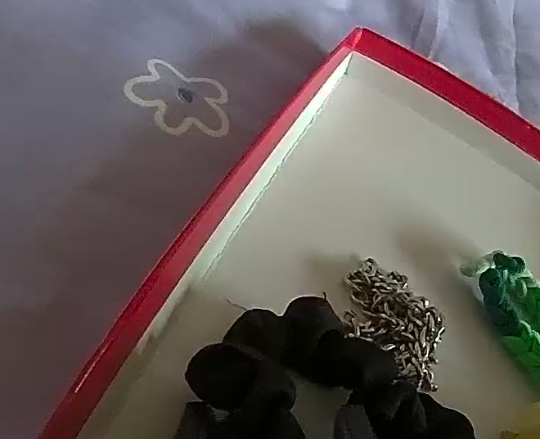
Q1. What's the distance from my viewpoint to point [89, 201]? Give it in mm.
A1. 148

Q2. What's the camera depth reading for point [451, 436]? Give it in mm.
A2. 124

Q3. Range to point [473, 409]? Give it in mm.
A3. 149

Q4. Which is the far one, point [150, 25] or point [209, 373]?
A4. point [150, 25]

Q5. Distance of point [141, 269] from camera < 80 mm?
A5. no

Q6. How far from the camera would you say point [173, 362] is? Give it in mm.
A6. 131

